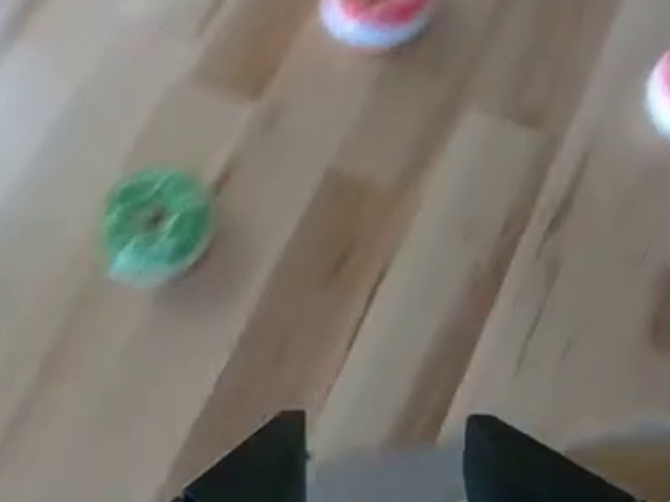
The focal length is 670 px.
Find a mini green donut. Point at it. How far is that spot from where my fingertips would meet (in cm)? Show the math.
Where the fingertips would meet: pixel (399, 450), depth ≈ 11.0 cm
Mini green donut: pixel (158, 208), depth ≈ 27.5 cm
Ahead = object depth - fingertip depth = 27.5 - 11.0 = 16.5 cm
Right of the fingertips ≈ -8.3 cm
Down from the fingertips ≈ -7.0 cm
Distance = sqrt(ahead^2 + right^2 + down^2) = sqrt(16.5^2 + (-8.3)^2 + (-7.0)^2) = 19.8 cm
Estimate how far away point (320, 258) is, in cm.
27.9
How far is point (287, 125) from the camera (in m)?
0.301
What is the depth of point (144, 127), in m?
0.310
